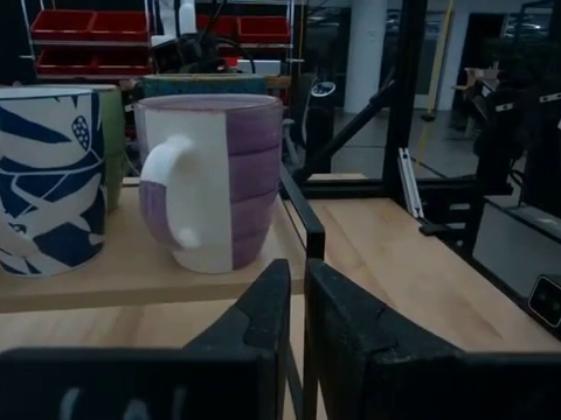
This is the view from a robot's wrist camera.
Q: What distance separates the striped lilac mug near (213, 180) from the camera?
(a) 20 cm
(b) 41 cm
A: a
Q: Estimate how far from the lens the surface at (139, 295) is.
(a) 11 cm
(b) 22 cm
A: b
Q: For this photo, is the surface at (413, 271) or the surface at (263, 226) closer to the camera?
(a) the surface at (263, 226)
(b) the surface at (413, 271)
A: a
